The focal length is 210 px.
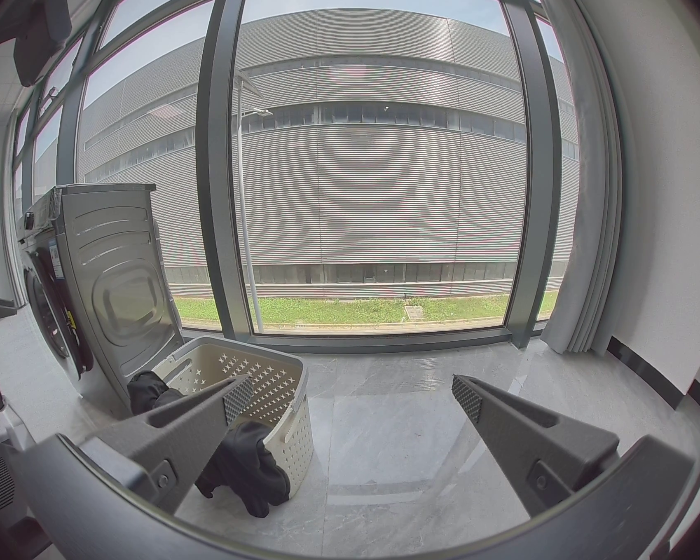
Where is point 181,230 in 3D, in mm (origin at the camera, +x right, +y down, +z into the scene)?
(-849, -239, 887)

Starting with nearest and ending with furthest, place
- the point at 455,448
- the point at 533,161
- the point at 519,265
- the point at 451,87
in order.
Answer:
the point at 455,448
the point at 451,87
the point at 533,161
the point at 519,265

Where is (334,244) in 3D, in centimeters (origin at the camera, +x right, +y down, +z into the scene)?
(-6.8, -15.5, 92.5)

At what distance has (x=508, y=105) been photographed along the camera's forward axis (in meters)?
0.687

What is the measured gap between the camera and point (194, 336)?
3.353 ft

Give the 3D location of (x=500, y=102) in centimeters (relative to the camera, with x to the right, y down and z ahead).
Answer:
(71.9, -82.7, 68.5)

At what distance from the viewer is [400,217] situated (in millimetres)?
886

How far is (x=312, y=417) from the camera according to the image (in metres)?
0.682

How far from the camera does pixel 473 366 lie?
88.8cm

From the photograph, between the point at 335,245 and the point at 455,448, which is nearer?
the point at 455,448

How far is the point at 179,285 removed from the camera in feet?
3.256

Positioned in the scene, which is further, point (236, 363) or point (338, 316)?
point (338, 316)

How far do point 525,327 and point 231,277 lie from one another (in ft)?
4.792

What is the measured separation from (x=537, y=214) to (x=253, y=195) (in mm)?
1324

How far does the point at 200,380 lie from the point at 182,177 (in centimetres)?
90.7

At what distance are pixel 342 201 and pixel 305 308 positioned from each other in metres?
0.533

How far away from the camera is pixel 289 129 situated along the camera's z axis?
2.446 ft

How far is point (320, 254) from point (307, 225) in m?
0.142

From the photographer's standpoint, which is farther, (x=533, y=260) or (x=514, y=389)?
(x=533, y=260)

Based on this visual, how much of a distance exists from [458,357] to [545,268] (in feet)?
1.985

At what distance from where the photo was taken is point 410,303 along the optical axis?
103.5 cm

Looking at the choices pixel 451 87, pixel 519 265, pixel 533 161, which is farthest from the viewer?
pixel 519 265

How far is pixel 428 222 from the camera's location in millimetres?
895
